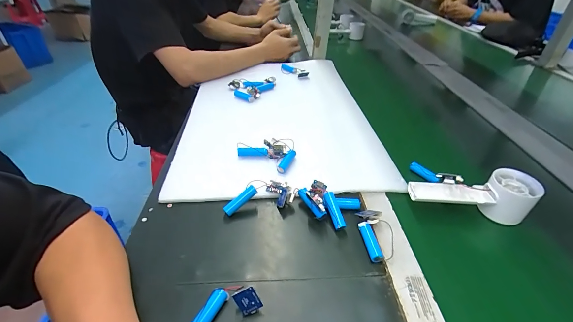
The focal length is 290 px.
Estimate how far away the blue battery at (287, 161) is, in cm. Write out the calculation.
Opposite edges: (294, 150), (278, 172)
Actual span ≈ 4.4 cm
Span in the image = √((294 − 278)² + (172 − 150)²) = 27 px
Distance = focal length × actual span / span in the image = 290 × 4.4 / 27 = 47.3 cm
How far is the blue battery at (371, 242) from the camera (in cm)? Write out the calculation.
Opposite edges: (362, 221), (379, 262)
Actual span ≈ 5.3 cm
Span in the image = √((379 − 362)² + (262 − 221)²) = 44 px
Distance = focal length × actual span / span in the image = 290 × 5.3 / 44 = 34.9 cm
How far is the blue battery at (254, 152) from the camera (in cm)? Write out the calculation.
Opposite edges: (237, 152), (268, 152)
Actual span ≈ 5.0 cm
Span in the image = 268 − 237 = 31 px
Distance = focal length × actual span / span in the image = 290 × 5.0 / 31 = 46.8 cm
